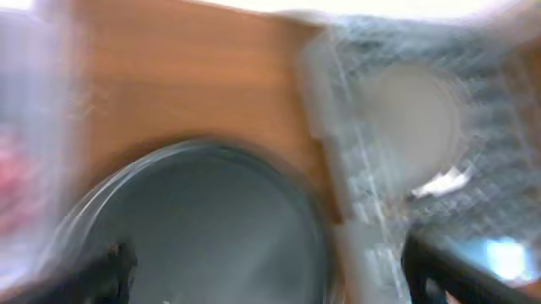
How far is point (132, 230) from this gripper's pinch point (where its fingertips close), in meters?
0.310

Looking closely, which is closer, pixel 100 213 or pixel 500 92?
pixel 100 213

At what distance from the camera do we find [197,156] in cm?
38.4

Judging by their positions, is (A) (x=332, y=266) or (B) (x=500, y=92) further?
(B) (x=500, y=92)

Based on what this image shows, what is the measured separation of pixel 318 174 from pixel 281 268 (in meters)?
0.163

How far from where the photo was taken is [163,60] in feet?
1.331

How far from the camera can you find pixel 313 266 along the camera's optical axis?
0.427 m

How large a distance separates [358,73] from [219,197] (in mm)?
306

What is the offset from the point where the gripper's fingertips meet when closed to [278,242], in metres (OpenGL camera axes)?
(0.011, -0.102, -0.319)

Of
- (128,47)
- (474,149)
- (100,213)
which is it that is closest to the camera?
(100,213)

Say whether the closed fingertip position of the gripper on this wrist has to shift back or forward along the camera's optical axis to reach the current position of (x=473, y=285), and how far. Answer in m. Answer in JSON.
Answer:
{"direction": "back", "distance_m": 0.033}

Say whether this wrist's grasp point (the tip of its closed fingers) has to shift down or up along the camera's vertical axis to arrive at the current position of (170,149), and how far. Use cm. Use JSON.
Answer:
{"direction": "up", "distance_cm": 3.8}

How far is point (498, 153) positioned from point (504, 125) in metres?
0.074

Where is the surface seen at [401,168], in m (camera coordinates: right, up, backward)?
(0.223, -0.027, -0.470)

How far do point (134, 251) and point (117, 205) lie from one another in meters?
0.061

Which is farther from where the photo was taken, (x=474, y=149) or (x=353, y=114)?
(x=474, y=149)

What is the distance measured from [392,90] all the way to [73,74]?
0.508 m

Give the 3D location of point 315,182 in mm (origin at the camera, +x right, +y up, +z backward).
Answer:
(73, -50, -463)

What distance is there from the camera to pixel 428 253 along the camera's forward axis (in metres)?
0.080

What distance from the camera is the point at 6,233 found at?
0.962 feet

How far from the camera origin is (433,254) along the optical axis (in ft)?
0.256

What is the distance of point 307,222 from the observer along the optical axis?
438 mm

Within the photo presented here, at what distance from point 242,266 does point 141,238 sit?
0.459 ft

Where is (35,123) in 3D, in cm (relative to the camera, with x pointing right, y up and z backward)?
(-28.1, 3.5, -32.3)

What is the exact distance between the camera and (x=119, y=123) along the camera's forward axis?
0.364m

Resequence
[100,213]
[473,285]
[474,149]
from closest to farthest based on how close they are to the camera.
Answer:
[473,285]
[100,213]
[474,149]

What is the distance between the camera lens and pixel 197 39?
1.423 ft
